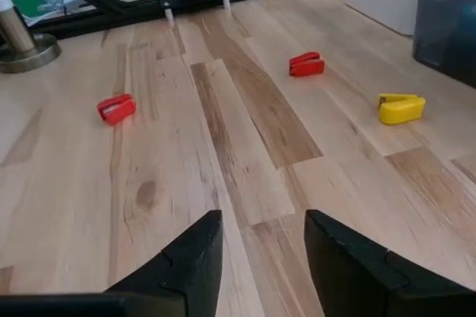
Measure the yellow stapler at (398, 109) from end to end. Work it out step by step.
Real span ~ 3.9 cm
Edges: (379, 109), (423, 109)
Span in pixels = 423 - 379 = 44 px
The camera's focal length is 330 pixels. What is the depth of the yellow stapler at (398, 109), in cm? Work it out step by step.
Depth = focal length * real span / span in pixels = 330 * 3.9 / 44 = 29.2 cm
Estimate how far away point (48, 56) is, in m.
0.506
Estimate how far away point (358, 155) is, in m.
0.275
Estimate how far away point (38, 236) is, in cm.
25.3
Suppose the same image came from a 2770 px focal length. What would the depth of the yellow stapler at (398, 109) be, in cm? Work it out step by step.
Depth = focal length * real span / span in pixels = 2770 * 3.9 / 44 = 245.5 cm
